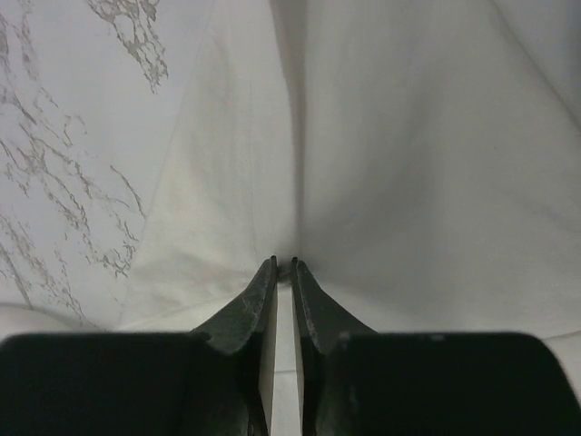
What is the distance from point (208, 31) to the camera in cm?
13.7

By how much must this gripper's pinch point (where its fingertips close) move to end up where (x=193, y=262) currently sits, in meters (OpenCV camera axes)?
(-0.044, 0.000, 0.022)

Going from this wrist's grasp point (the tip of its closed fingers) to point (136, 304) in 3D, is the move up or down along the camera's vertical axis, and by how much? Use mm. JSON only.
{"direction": "down", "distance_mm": 26}

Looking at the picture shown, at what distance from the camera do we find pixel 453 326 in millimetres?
140

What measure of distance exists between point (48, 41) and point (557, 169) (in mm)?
215

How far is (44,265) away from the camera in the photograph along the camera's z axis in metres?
0.210

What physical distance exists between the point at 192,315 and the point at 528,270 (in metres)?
0.150

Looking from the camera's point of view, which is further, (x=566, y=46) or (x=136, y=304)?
(x=136, y=304)

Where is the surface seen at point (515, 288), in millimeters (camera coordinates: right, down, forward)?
(82, 25, 128)

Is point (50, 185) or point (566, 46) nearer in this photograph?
point (566, 46)

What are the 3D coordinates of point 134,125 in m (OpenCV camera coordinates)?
(-0.070, -0.042, 0.161)

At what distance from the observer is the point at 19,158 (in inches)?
7.56

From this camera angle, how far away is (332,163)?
0.136 m

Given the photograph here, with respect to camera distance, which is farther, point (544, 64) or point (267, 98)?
point (267, 98)

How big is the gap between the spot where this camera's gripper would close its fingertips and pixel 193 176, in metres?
0.057

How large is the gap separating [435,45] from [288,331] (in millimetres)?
129

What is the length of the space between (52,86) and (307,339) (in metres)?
0.177

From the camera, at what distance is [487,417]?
0.096ft

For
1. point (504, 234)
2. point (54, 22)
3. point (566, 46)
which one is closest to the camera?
point (566, 46)

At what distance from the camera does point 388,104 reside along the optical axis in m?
0.124

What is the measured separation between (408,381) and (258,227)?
12.4 cm

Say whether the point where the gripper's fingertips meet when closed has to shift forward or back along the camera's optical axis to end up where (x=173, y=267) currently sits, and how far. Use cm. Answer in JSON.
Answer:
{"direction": "forward", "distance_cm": 2.7}

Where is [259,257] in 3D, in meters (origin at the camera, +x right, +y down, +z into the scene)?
(-0.013, 0.017, 0.159)

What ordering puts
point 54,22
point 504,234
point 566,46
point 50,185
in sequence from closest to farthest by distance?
point 566,46 < point 504,234 < point 54,22 < point 50,185

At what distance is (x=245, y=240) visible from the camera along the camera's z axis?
0.158 metres

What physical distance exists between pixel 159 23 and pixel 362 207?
111mm

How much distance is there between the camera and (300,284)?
0.387 ft
